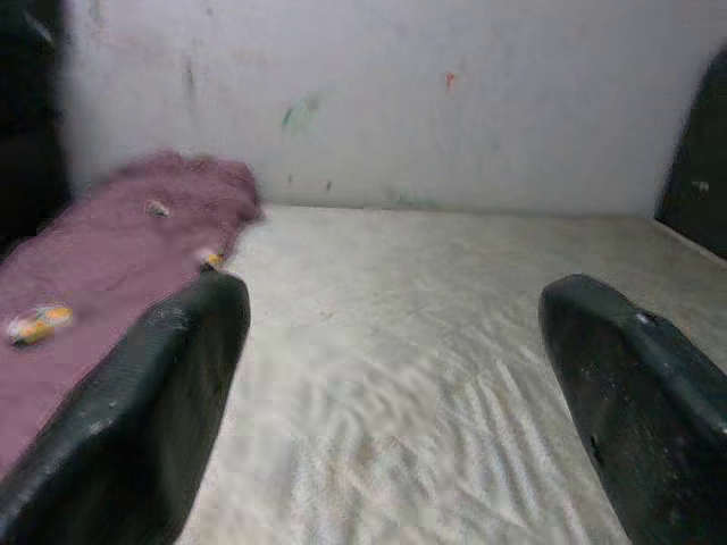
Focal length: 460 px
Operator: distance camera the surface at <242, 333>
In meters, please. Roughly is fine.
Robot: 0.10
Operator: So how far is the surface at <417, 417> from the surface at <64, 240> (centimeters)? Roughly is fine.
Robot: 87
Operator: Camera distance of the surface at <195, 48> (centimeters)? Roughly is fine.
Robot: 123
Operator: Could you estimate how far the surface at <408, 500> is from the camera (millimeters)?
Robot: 524
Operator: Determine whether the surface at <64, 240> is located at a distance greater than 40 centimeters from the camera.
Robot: Yes.
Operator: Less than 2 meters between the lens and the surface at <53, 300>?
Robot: Yes.
